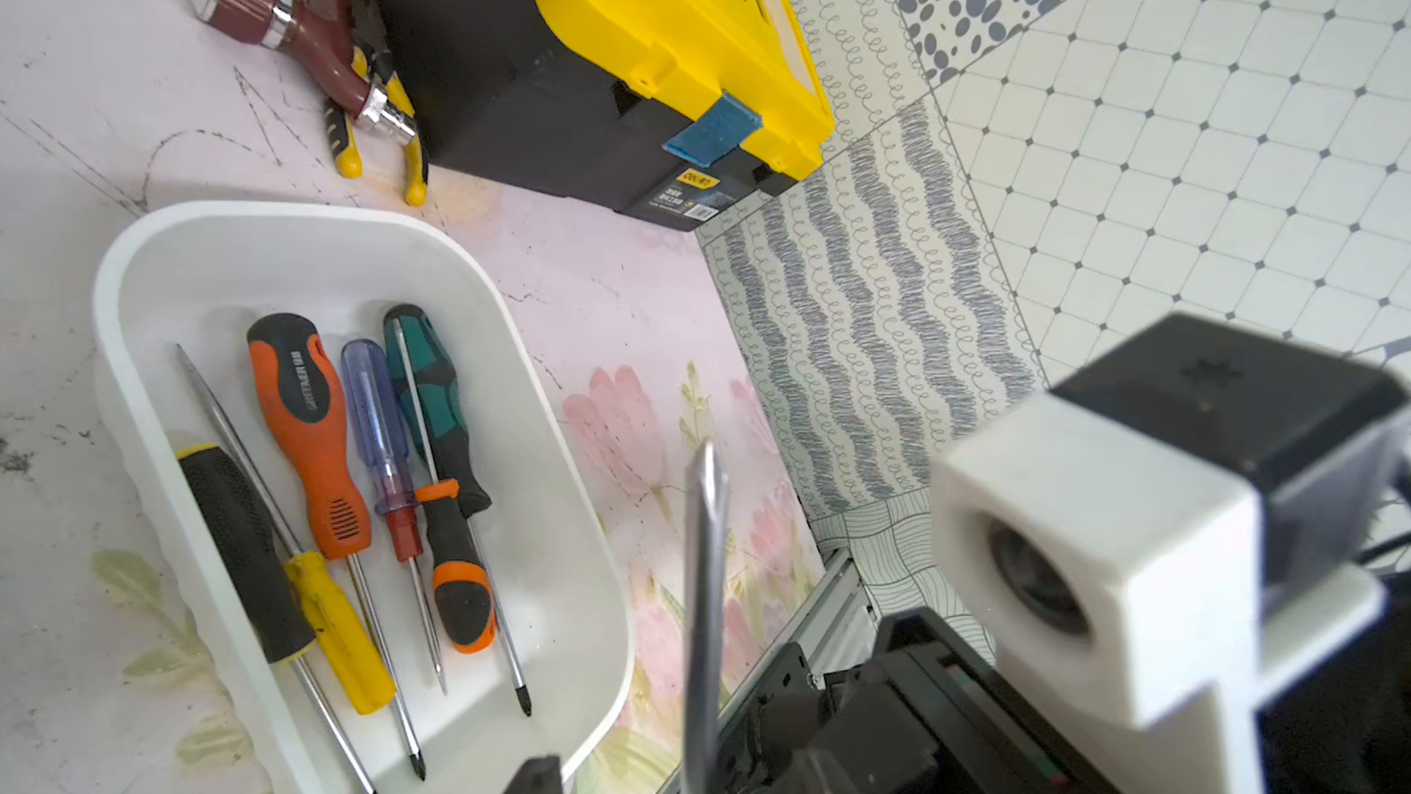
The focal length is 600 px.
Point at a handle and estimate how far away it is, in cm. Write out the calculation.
Position in the image: (411, 334)
Opposite edges: (401, 305), (469, 515)
Span in pixels = sqrt((469 - 401)**2 + (515 - 305)**2) = 221 px
Actual span ~ 10.7 cm
Depth = focal length * actual span / span in pixels = 600 * 10.7 / 221 = 29.0 cm
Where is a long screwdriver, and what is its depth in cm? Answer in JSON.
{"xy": [297, 386], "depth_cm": 25.2}
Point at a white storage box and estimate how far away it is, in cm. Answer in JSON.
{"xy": [202, 267], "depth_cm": 23.5}
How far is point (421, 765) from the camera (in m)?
0.268
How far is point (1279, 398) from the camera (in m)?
0.070
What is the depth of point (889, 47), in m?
0.620
